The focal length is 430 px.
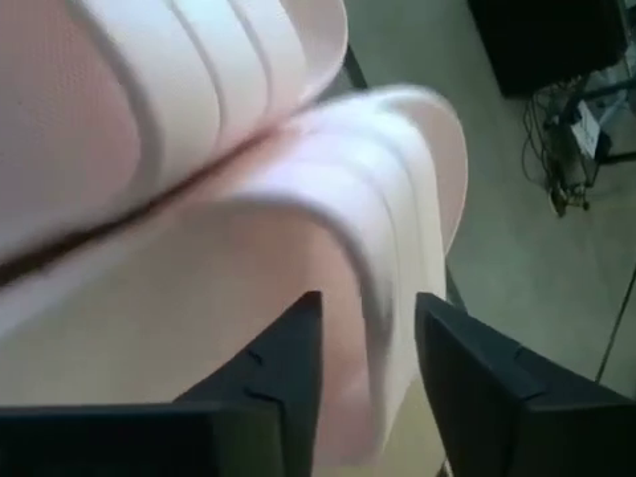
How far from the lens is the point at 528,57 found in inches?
96.02

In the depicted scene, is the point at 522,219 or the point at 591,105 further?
the point at 591,105

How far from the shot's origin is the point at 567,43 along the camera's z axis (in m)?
2.279

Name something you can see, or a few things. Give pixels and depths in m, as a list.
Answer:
- slide (372,312): 0.105 m

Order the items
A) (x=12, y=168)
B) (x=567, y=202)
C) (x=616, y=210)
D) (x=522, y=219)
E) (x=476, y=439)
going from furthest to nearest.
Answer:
(x=616, y=210), (x=567, y=202), (x=522, y=219), (x=12, y=168), (x=476, y=439)

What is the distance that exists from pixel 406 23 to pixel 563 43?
3.102 feet

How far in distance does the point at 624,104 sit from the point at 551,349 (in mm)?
2250

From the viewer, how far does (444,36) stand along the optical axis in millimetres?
2278

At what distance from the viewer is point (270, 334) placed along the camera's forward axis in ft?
0.259

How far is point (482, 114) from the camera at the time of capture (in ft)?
8.083

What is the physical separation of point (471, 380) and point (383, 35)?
214.6cm

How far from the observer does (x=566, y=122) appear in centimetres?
306.9

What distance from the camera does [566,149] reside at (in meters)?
3.105

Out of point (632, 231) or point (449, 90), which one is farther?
point (632, 231)

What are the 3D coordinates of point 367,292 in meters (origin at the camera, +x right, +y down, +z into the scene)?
(0.012, 0.013, 0.103)

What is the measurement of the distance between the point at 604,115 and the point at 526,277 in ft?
5.615

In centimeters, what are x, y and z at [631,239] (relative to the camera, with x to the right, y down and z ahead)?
(291.5, 0.6, 384.8)

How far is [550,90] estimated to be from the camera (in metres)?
3.028
